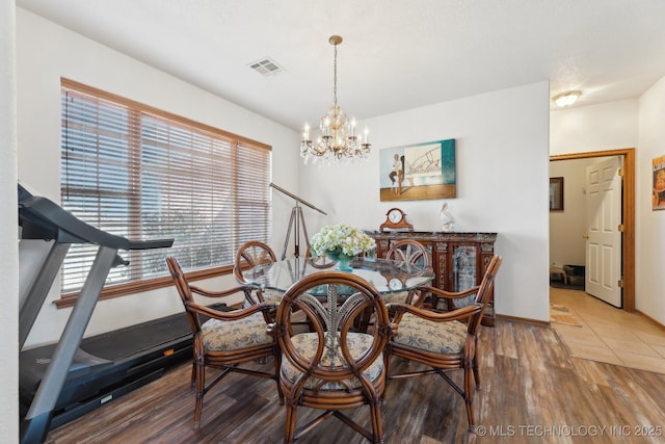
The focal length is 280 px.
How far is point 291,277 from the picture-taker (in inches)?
80.7

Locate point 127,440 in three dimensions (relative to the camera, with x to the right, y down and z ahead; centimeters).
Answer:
(-112, 119, 152)

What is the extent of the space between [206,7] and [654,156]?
15.3ft

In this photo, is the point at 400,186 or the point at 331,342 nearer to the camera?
the point at 331,342

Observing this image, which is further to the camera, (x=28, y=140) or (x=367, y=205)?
(x=367, y=205)

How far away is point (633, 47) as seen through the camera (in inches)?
96.8

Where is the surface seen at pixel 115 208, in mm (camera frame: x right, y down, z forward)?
(-1949, -121, 2512)

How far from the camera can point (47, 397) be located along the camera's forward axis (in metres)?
1.04

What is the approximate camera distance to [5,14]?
487 mm

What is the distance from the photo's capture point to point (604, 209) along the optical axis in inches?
156

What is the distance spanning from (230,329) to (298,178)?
336 cm

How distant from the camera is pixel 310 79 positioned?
3.04 meters

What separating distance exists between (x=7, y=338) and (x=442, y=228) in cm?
367

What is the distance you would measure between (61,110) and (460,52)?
340cm

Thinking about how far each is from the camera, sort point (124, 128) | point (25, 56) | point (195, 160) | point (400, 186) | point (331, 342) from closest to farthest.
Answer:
point (331, 342)
point (25, 56)
point (124, 128)
point (195, 160)
point (400, 186)

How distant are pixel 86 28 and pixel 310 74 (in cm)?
186

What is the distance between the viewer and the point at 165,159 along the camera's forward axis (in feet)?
9.57

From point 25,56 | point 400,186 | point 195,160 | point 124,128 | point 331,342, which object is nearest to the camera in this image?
point 331,342

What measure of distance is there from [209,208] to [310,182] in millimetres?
1817

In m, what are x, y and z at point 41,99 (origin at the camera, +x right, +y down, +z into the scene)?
(-2.18, -0.92, 2.09)

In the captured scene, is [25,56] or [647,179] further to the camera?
[647,179]

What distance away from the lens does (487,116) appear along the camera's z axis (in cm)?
338

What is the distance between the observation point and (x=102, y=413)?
68.6 inches
